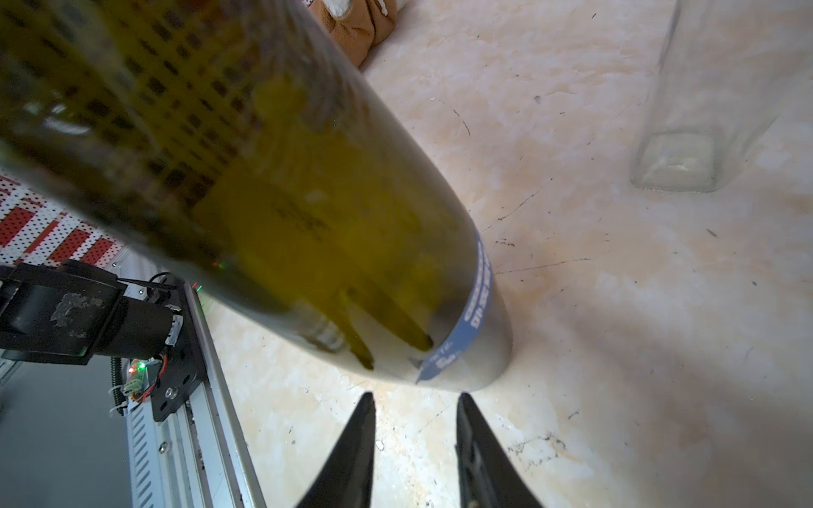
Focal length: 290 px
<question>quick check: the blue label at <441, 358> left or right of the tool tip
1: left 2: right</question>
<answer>2: right</answer>
